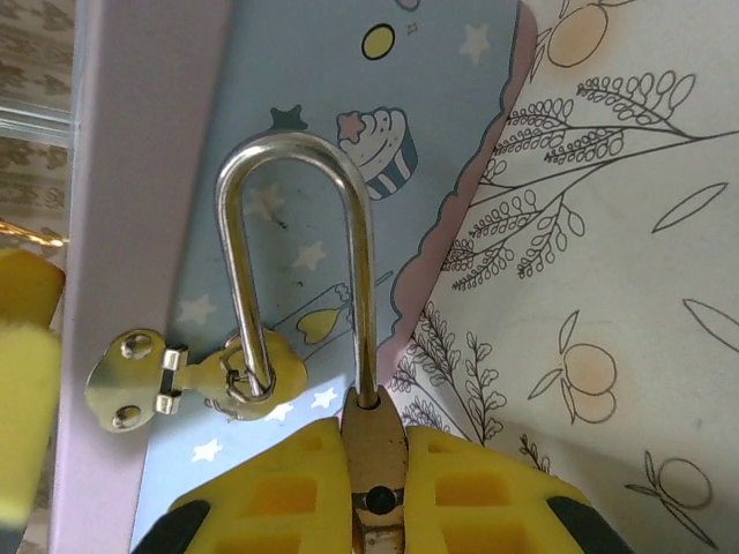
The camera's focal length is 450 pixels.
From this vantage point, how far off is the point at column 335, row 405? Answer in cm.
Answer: 11.9 cm or so.
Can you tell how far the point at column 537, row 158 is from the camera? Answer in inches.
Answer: About 3.5 in.
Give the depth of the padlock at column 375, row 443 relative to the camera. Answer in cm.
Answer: It's about 8.4 cm away.
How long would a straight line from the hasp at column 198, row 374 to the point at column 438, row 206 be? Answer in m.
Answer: Around 0.061 m.
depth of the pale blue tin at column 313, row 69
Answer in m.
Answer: Roughly 0.071 m.
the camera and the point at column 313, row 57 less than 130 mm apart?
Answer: Yes.
